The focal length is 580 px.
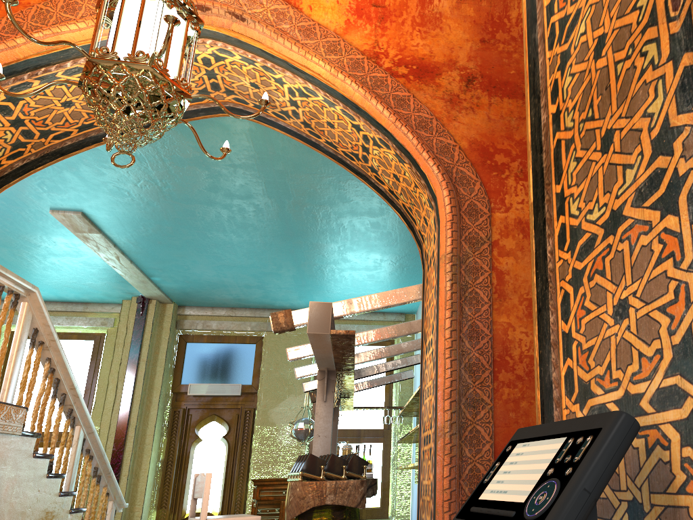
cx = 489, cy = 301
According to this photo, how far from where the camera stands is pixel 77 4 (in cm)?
385

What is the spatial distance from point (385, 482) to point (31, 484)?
6.07 metres

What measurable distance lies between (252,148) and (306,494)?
3.44m

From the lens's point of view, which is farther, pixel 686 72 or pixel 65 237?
pixel 65 237

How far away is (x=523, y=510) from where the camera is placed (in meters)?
1.02

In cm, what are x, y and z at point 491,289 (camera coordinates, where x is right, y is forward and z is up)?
(4, 397, 8)

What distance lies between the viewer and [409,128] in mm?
4106

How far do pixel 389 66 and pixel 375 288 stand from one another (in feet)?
20.2

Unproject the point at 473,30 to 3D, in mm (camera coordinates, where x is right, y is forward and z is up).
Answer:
(-130, 4460, 2097)

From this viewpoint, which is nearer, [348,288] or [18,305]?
[18,305]

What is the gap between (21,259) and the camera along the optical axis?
27.7 ft

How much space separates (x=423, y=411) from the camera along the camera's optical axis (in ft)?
14.7

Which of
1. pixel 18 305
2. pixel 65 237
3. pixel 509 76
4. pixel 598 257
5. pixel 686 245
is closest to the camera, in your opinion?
pixel 686 245

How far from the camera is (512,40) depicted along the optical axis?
14.9 ft

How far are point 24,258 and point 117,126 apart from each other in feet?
24.8

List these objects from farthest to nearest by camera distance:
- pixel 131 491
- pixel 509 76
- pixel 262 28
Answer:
pixel 131 491
pixel 509 76
pixel 262 28

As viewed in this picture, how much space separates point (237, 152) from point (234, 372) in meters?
6.28

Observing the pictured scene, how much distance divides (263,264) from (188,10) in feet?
20.5

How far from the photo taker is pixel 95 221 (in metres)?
7.30

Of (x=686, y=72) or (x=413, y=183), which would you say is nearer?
(x=686, y=72)

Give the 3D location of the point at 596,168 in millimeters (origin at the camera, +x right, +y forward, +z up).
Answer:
(252, 1338, 309)

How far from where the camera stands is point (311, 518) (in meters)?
4.64

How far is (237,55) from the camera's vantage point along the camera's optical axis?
436 centimetres
